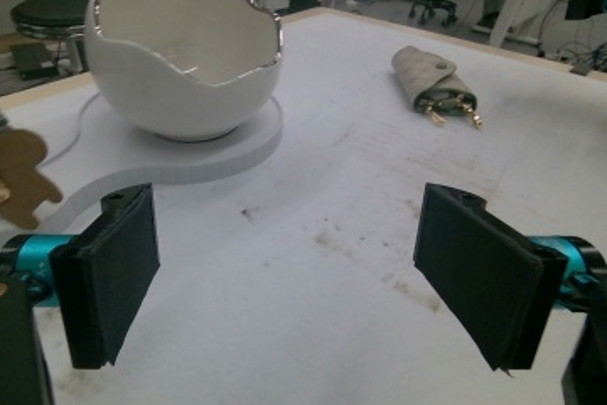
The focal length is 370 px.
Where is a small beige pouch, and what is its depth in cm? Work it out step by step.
Pixel: (439, 93)
Endpoints: (414, 105), (458, 76)
Size in pixels = √((458 - 414)² + (105 - 76)²) = 53 px
Physical size ≈ 5.4 cm
Distance = focal length · physical size / size in pixels = 370 · 5.4 / 53 = 37.7 cm
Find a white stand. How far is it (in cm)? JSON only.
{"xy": [117, 156], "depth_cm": 25.6}
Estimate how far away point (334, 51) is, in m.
0.500
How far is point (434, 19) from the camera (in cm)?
242.5
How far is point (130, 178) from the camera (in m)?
0.249
